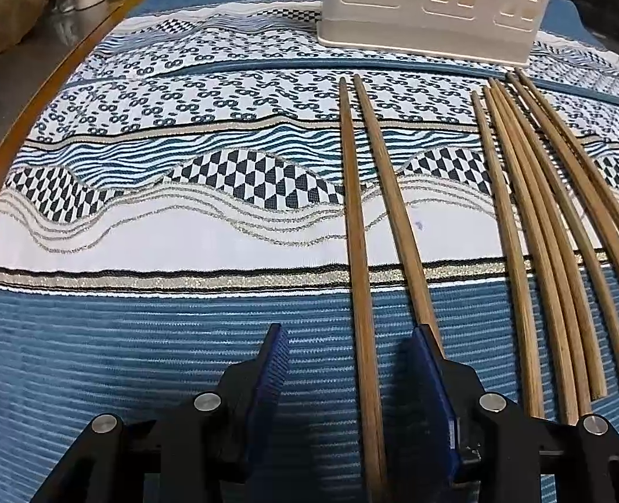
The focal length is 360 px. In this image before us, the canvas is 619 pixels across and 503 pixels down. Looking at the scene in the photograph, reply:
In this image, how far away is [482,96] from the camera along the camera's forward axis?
22.0 cm

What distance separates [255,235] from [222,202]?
0.026 meters

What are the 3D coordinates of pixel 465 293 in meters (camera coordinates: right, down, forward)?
(0.065, 0.018, 0.139)

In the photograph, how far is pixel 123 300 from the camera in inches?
5.44

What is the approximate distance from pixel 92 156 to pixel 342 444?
0.200 m

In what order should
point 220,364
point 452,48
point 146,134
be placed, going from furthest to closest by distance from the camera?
point 452,48 → point 146,134 → point 220,364

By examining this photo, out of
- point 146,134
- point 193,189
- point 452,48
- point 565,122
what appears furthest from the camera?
point 452,48

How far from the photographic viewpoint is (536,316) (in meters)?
0.132

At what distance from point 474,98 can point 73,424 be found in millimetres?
293

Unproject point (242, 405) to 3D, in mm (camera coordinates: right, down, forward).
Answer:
(-16, 36, 77)

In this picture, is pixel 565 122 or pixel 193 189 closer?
pixel 193 189

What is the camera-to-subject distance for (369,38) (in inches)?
9.35

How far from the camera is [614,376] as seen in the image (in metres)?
0.112

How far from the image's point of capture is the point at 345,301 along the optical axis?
0.139 meters

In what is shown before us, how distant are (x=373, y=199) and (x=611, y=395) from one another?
149 millimetres

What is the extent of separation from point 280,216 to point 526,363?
0.123 m

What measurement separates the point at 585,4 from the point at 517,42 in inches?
31.00

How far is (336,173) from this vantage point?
6.87 inches

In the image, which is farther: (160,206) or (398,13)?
(398,13)

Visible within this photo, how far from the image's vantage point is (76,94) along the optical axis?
21.6 cm

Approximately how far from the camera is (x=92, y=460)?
5.6 cm

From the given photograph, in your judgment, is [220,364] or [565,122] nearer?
[220,364]

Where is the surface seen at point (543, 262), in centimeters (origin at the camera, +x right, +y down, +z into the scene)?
(10.8, 0.6, 14.1)
